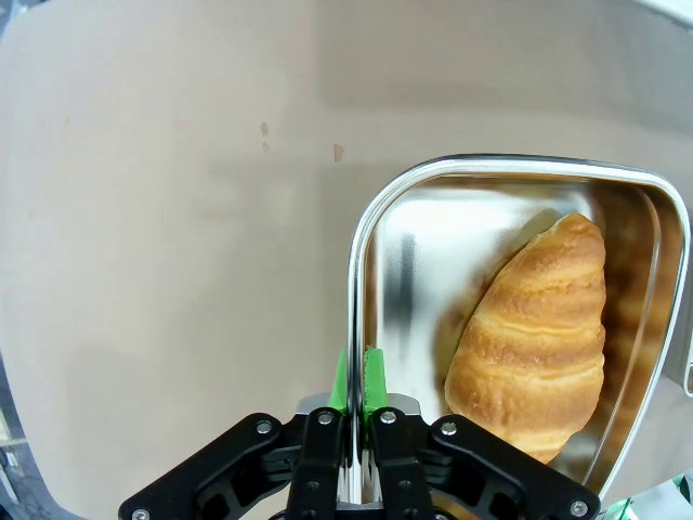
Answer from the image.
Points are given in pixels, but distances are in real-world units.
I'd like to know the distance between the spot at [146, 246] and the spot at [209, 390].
roughly 132mm

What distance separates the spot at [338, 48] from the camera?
Looks like 272mm.

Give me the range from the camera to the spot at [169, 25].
I'd estimate 264mm.

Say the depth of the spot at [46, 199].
The spot at [46, 199] sits about 282mm away.

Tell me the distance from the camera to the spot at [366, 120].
The spot at [366, 120] sits about 281mm away.

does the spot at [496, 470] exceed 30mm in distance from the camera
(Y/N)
Y.

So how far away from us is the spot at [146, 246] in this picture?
About 291mm from the camera.

